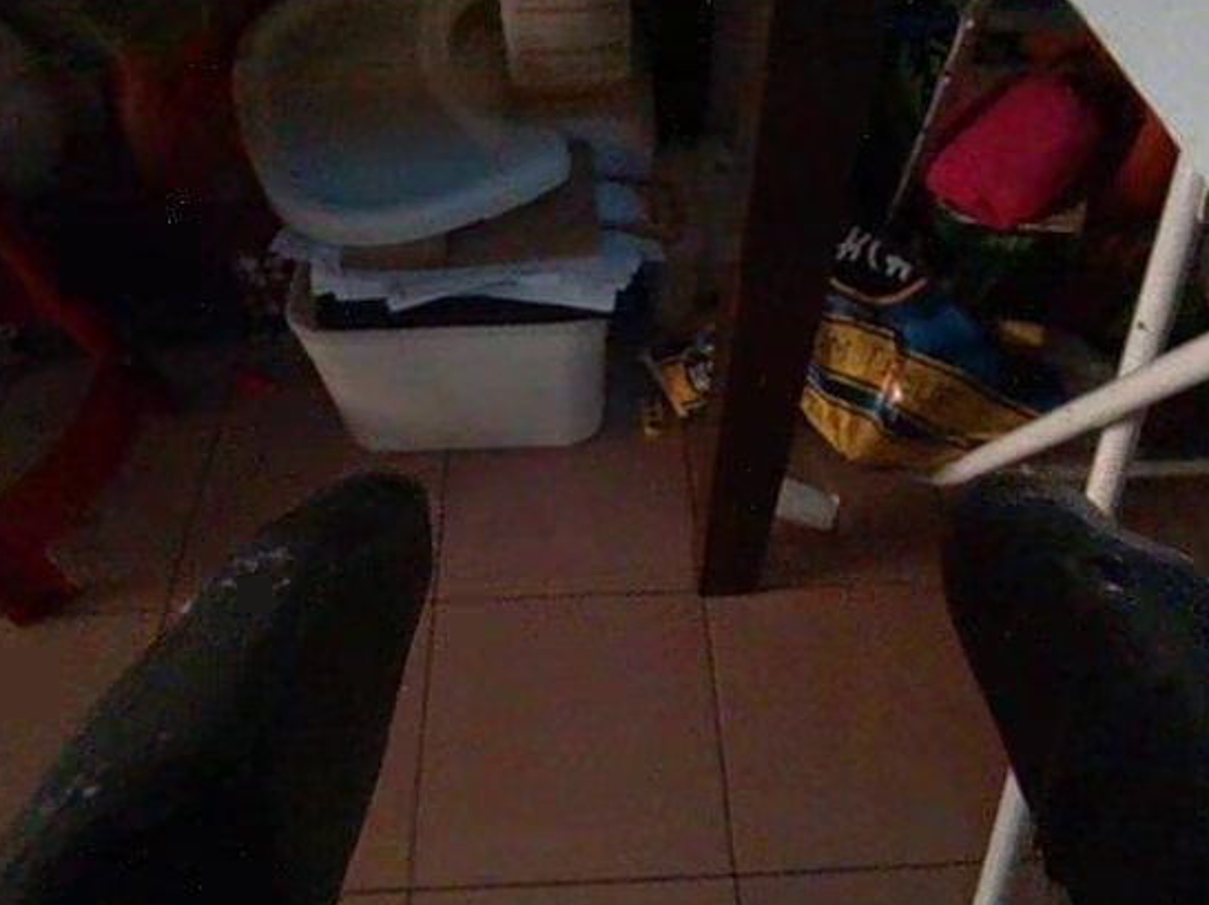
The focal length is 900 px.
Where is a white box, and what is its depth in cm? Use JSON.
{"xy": [497, 383], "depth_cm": 87.7}
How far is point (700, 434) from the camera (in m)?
0.974
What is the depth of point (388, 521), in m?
0.089
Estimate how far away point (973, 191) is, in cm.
87.7
